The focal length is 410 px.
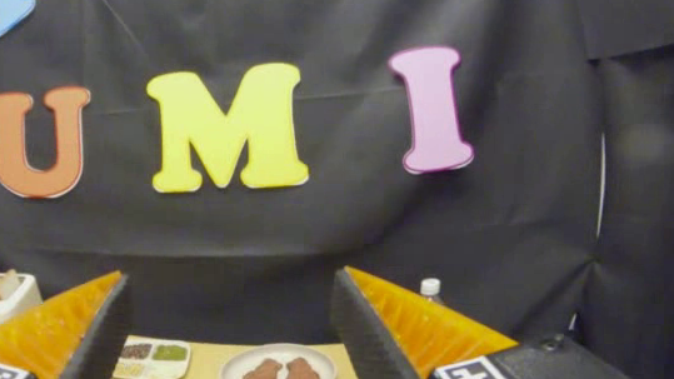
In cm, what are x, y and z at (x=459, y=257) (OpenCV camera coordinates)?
(30.0, 18.9, 92.2)

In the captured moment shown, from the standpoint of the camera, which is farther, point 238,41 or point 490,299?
point 490,299

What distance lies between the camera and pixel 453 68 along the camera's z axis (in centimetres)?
87.5

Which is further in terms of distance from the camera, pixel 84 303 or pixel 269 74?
pixel 269 74

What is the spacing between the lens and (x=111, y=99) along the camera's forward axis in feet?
2.59

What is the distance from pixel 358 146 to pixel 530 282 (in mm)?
611

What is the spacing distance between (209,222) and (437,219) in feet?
1.70

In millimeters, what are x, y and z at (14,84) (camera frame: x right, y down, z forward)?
(-780, -269, 709)

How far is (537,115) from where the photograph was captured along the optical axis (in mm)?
892

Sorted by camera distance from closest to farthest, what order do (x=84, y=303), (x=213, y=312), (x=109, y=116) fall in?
(x=84, y=303) → (x=109, y=116) → (x=213, y=312)

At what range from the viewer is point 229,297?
0.89 m

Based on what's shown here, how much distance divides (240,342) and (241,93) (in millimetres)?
679

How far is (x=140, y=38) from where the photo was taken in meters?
0.78

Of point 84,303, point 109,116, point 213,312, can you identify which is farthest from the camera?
point 213,312

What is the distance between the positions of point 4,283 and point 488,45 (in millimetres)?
1221

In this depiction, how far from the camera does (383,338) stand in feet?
0.37

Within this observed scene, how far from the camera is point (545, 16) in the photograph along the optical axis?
86.4 centimetres

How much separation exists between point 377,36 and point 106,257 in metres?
0.87

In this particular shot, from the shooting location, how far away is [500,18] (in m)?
0.86

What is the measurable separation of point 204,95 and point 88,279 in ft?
1.95

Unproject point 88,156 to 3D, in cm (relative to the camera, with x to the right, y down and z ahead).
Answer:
(-57.2, -7.0, 79.5)

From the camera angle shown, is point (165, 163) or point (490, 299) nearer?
point (165, 163)

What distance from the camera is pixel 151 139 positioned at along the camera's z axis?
2.693ft
